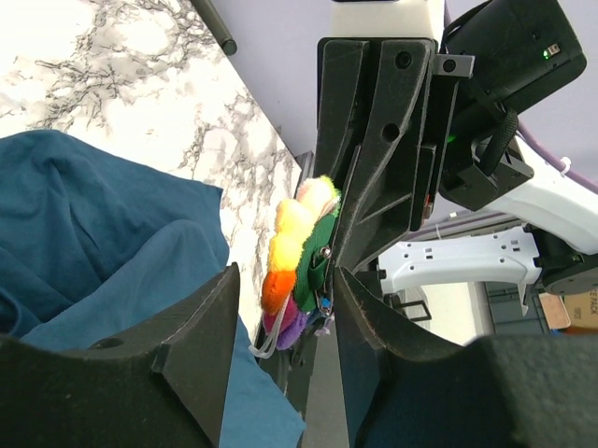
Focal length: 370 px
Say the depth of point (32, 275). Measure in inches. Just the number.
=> 10.0
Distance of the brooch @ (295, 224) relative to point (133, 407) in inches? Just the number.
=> 3.3
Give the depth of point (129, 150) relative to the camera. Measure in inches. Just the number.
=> 14.6
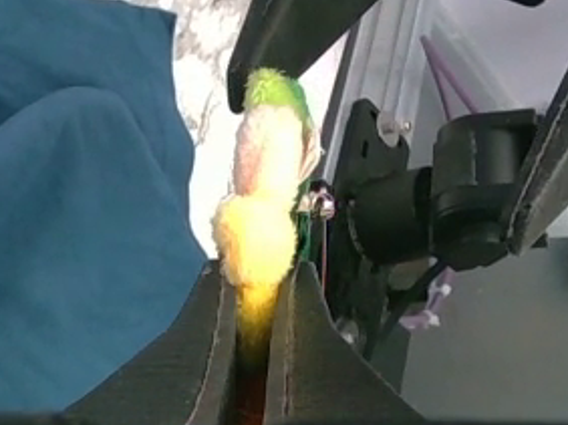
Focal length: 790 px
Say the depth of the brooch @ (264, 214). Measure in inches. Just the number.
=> 5.0
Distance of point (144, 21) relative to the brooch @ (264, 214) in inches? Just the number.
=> 13.4
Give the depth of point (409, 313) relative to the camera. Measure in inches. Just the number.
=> 23.6
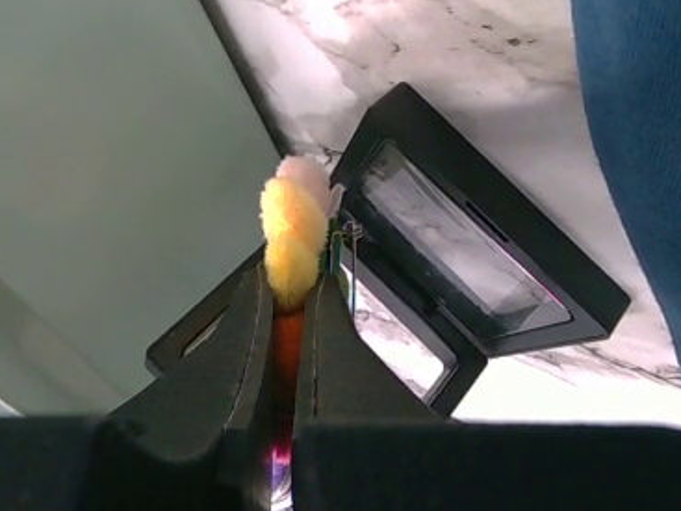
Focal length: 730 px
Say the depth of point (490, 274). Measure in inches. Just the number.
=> 7.0
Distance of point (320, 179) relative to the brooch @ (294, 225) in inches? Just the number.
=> 0.5
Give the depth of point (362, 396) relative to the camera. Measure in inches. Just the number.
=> 3.4
